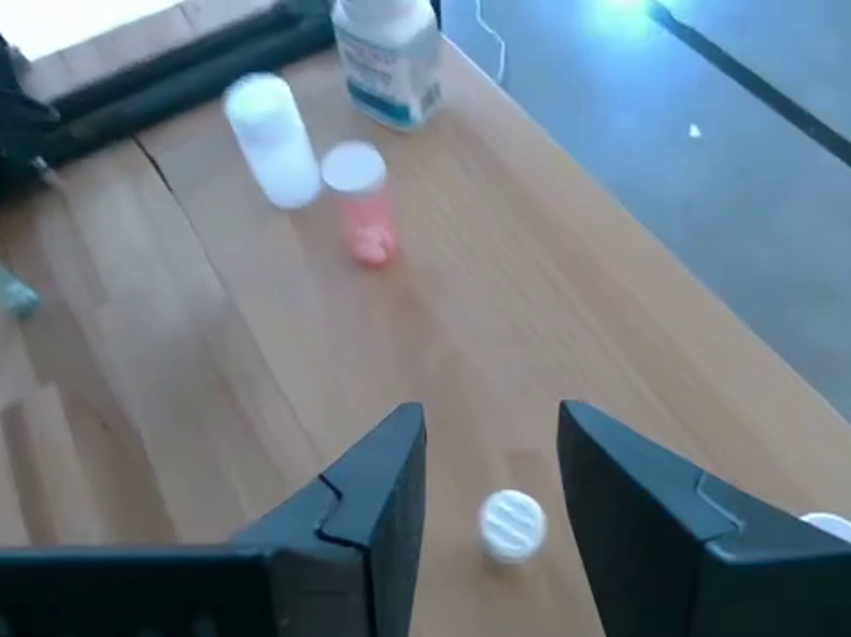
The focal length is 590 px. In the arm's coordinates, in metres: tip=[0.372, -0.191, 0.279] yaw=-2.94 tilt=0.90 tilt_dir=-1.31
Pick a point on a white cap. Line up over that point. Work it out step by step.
White cap: at (511, 515)
Going straight down, the gripper lands at: (500, 510)
Offset right in the picture ≈ 0.003 m
Offset up in the picture ≈ -0.002 m
Picture right, in the arm's axes = (cos(yaw), sin(yaw)) = (cos(-2.94), sin(-2.94)) = (-0.980, -0.200)
Picture up, in the arm's axes = (-sin(yaw), cos(yaw)) = (0.200, -0.980)
Move = offset right × picture right + offset up × picture up = 0.003 × (-0.980, -0.200) + (-0.002) × (0.200, -0.980) = (-0.003, 0.001) m
Goal = tip + move = (0.372, -0.191) + (-0.003, 0.001) = (0.369, -0.190) m
Distance to move = √((-0.003)² + 0.001²) = 0.003 m
Already lined up (within 0.02 m)? 0.003 < 0.02, so yes
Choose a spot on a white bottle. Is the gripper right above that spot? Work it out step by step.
White bottle: at (263, 116)
Going straight down, the gripper lands at: (500, 510)
Offset right in the picture ≈ -0.102 m
Offset up in the picture ≈ 0.179 m
Picture right, in the arm's axes = (cos(yaw), sin(yaw)) = (cos(-2.94), sin(-2.94)) = (-0.980, -0.200)
Picture up, in the arm's axes = (-sin(yaw), cos(yaw)) = (0.200, -0.980)
Move = offset right × picture right + offset up × picture up = -0.102 × (-0.980, -0.200) + 0.179 × (0.200, -0.980) = (0.136, -0.155) m
Goal = tip + move = (0.372, -0.191) + (0.136, -0.155) = (0.508, -0.346) m
Distance to move = √(0.136² + (-0.155)²) = 0.206 m
Lined up (within 0.02 m)? 0.206 ≥ 0.02, so no
